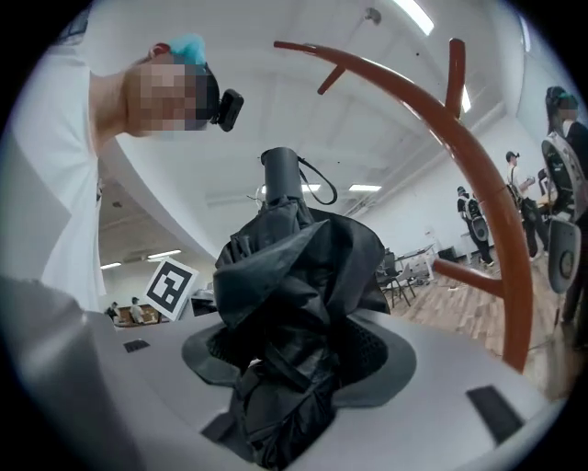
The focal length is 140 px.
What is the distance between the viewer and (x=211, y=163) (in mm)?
2828

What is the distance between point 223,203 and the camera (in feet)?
13.491

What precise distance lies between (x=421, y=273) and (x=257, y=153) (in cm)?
571.8

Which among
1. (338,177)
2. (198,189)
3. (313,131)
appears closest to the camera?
(313,131)

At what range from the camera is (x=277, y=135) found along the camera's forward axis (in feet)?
8.809

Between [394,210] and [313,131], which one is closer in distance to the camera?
[313,131]

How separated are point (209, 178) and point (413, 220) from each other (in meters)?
6.356

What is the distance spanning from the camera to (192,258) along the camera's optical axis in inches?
218.08

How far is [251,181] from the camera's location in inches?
146.29

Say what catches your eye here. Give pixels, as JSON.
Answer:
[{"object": "rack", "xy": [482, 166]}, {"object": "umbrella", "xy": [292, 294]}]

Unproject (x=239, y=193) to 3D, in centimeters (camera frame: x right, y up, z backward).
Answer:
(-177.4, 132.7, -397.8)

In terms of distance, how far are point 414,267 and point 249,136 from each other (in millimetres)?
6051

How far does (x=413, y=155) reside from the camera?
3.192 metres

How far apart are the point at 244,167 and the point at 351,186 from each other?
9.687 feet

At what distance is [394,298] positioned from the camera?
2919 millimetres

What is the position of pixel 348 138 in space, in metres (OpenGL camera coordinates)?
(1.320, 2.529, -3.016)

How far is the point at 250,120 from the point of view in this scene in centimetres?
224.1

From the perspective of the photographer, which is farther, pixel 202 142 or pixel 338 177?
pixel 338 177
